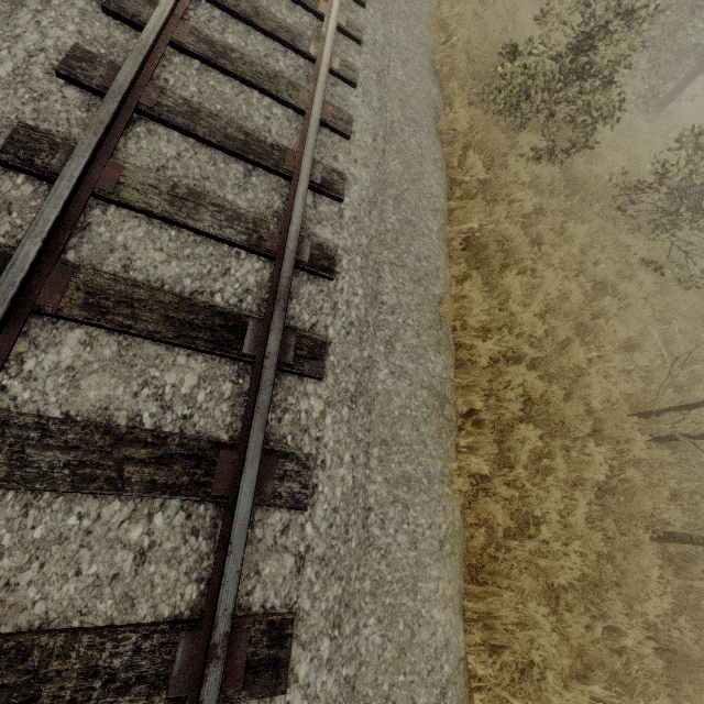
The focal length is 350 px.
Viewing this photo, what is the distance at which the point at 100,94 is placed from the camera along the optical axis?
2.88 meters

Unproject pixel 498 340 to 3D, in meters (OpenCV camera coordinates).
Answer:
(2.11, -0.17, 5.06)

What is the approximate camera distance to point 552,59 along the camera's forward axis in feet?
21.5

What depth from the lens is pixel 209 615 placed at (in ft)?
6.66

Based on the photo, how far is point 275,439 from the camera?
2.61 meters

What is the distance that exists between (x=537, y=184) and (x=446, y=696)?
783 centimetres

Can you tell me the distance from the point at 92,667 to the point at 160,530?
0.64 metres

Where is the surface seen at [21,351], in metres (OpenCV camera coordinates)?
(-1.98, 0.00, 2.11)

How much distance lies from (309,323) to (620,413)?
479 centimetres

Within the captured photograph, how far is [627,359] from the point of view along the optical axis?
21.8 ft

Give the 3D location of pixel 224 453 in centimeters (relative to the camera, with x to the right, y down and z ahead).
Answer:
(-85, 68, 236)

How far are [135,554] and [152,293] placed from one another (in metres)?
1.67

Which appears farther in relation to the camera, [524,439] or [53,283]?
[524,439]

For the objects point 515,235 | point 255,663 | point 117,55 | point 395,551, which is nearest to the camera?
point 255,663

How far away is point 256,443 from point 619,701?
173 inches

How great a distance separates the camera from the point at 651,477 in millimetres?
4965

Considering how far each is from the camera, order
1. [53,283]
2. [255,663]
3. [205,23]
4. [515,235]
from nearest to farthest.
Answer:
[255,663] < [53,283] < [205,23] < [515,235]

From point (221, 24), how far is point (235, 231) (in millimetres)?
2712

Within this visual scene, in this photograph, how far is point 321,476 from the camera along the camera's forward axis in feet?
8.73

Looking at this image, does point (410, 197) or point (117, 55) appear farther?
point (410, 197)

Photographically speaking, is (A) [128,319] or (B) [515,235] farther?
(B) [515,235]

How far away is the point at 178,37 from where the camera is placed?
3406mm

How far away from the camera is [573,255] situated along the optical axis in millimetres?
5969
